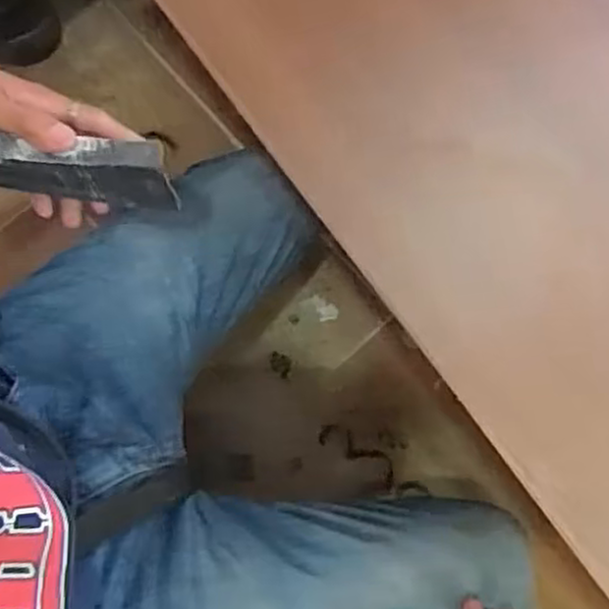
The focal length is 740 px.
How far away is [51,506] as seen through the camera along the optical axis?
1.393ft

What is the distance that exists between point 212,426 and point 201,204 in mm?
327

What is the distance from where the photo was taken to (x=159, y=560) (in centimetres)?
53.5

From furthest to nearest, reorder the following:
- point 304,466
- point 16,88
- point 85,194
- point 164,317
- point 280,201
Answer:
1. point 304,466
2. point 280,201
3. point 164,317
4. point 85,194
5. point 16,88

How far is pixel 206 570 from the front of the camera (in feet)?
1.768

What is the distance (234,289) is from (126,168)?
207 millimetres

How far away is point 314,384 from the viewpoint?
34.74 inches

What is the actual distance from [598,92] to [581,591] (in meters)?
0.590

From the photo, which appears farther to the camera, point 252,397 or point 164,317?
point 252,397

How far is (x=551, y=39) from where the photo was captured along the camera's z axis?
513 millimetres

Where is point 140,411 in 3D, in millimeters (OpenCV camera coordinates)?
(-126, 81, 568)

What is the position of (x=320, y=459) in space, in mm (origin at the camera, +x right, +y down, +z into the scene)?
(18, 180, 875)

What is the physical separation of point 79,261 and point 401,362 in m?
0.421

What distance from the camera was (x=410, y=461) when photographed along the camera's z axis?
86.0 cm

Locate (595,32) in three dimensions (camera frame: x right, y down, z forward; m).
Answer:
(0.203, -0.190, 0.508)

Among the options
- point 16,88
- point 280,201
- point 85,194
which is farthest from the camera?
point 280,201

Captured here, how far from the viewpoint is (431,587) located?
0.556 m

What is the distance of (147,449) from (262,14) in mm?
330

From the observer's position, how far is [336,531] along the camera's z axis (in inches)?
22.92

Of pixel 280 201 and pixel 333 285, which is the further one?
pixel 333 285

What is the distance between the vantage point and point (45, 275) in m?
0.609

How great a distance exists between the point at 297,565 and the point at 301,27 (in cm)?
39.6

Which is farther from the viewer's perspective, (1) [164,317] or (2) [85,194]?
(1) [164,317]
